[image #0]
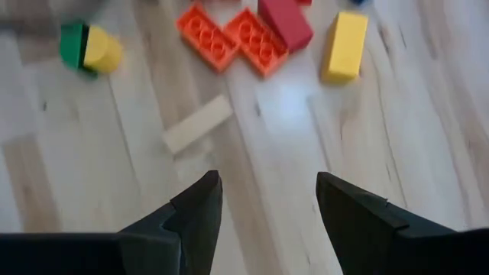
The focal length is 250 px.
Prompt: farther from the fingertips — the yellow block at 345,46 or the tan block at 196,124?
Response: The yellow block.

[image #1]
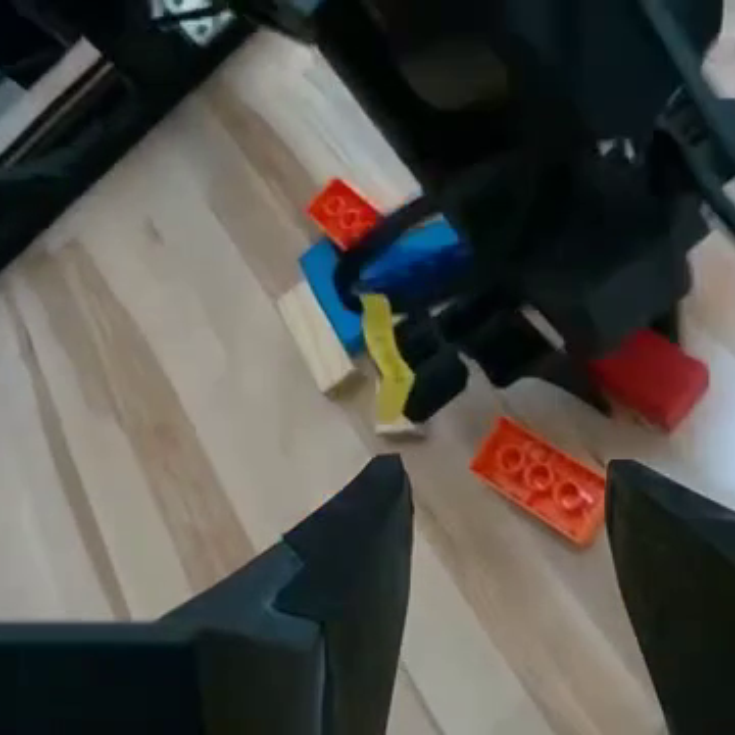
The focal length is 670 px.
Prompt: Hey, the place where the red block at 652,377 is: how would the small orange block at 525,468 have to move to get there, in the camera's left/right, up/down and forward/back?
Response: 2.2in to the right, 1.7in up and 0.6in back.

